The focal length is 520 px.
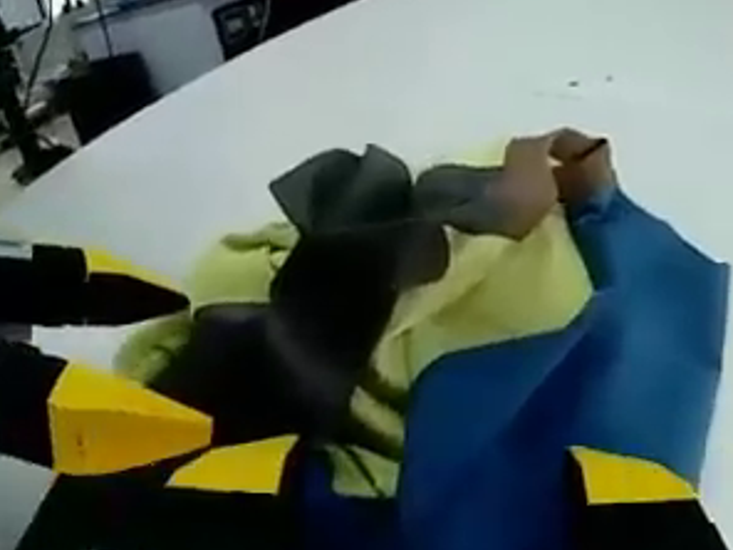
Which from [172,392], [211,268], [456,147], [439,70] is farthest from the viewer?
[439,70]

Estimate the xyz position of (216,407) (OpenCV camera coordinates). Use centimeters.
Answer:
(-5.3, 4.8, 17.6)

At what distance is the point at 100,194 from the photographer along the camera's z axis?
41.4 centimetres

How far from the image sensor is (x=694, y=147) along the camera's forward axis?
0.287 meters

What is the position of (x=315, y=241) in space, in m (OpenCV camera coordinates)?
(-0.015, -0.010, 0.155)

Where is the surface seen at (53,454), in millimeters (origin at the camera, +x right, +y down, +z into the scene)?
(-71, 42, 98)

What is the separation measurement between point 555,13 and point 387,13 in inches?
10.46

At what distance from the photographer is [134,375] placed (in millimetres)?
221

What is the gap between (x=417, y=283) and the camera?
0.590ft

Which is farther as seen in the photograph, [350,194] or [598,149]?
[598,149]

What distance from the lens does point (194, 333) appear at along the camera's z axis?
195 millimetres

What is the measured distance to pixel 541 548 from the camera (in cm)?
10.8

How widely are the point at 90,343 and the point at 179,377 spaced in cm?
10.3

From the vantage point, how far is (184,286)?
0.909 ft

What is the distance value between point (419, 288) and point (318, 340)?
0.134 ft

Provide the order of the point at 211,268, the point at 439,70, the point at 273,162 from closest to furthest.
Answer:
the point at 211,268 → the point at 273,162 → the point at 439,70

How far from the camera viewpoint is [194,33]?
1.919 metres

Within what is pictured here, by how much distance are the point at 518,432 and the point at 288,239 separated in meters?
0.169

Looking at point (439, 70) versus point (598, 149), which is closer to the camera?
point (598, 149)

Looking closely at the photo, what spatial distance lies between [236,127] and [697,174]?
0.383 m

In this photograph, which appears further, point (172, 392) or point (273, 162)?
point (273, 162)

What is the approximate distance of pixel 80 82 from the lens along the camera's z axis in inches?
88.71

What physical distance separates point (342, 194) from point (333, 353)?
5.1 centimetres
